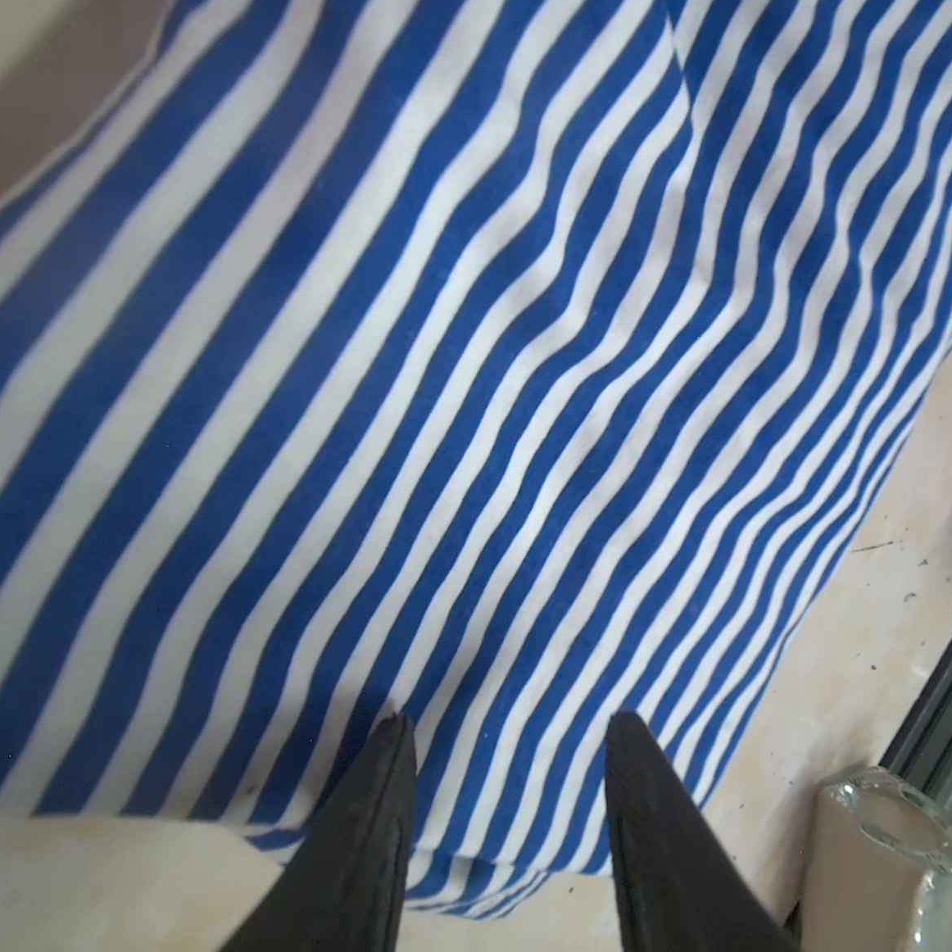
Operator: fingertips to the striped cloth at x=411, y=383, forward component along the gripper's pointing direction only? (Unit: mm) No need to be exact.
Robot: 23
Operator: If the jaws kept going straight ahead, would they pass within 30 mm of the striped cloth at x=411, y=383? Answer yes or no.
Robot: No.
